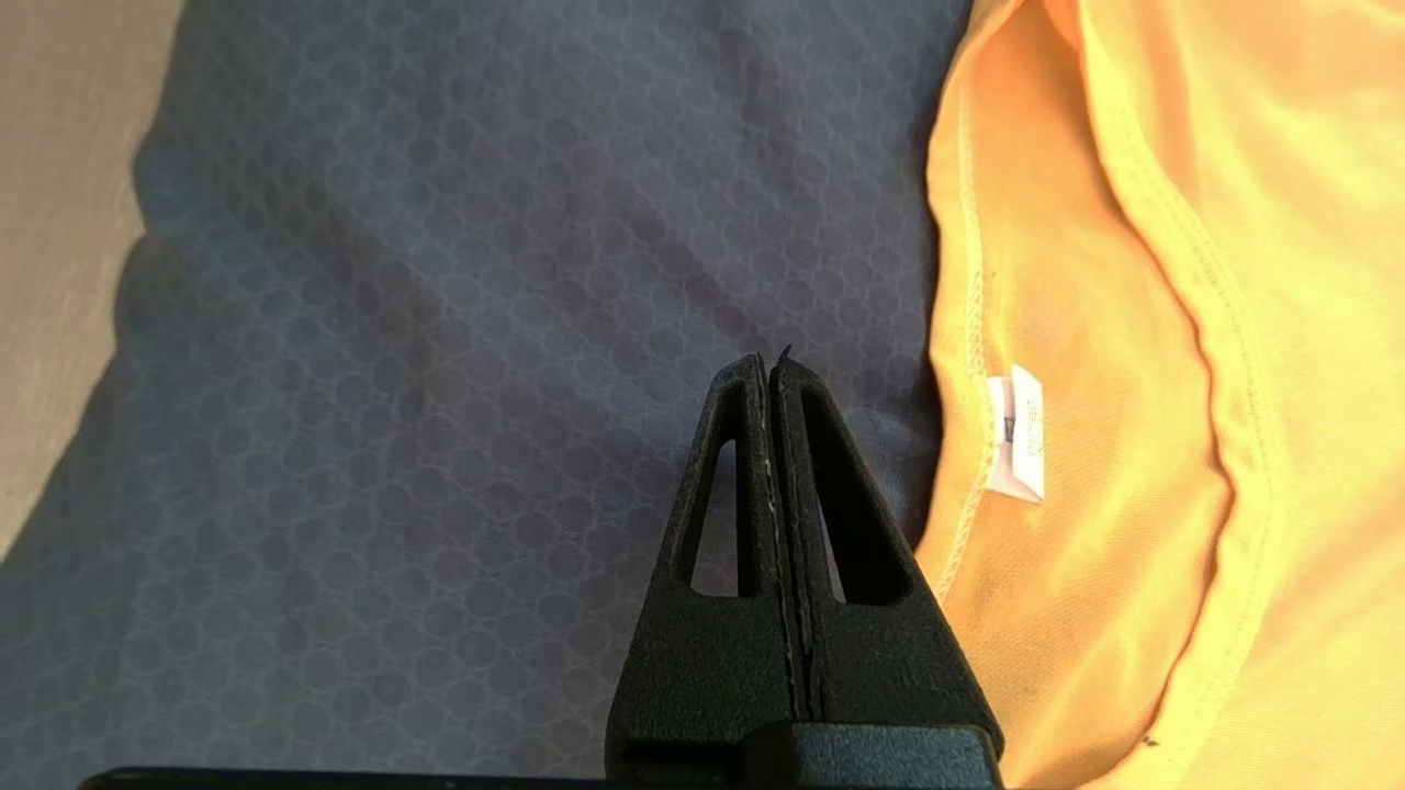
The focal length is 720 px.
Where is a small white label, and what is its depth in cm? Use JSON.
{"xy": [1016, 393], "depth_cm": 14.6}
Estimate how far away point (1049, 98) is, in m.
0.159
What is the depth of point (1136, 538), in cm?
14.4
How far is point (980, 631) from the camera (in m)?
0.142
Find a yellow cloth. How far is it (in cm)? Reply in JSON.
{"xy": [1168, 162], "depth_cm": 15.7}
